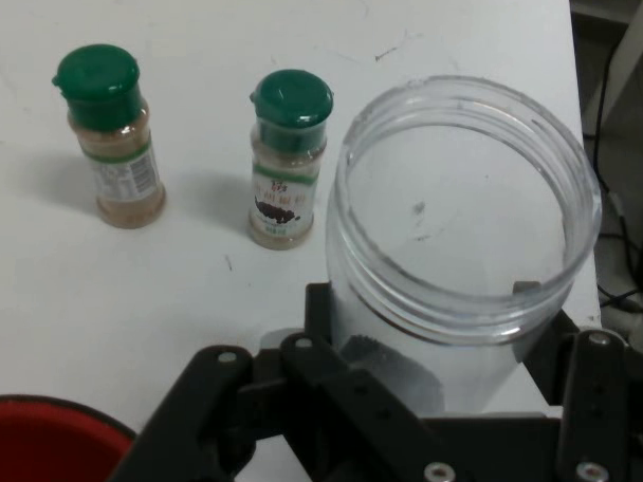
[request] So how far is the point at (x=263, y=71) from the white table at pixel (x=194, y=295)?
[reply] 7.3 inches or so.
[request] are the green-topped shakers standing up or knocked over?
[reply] Both are standing upright.
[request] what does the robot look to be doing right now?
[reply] gripping a clear jar
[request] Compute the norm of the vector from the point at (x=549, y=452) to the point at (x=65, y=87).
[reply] Straight line: 10.1 inches.
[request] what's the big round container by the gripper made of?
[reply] clear plastic or glass
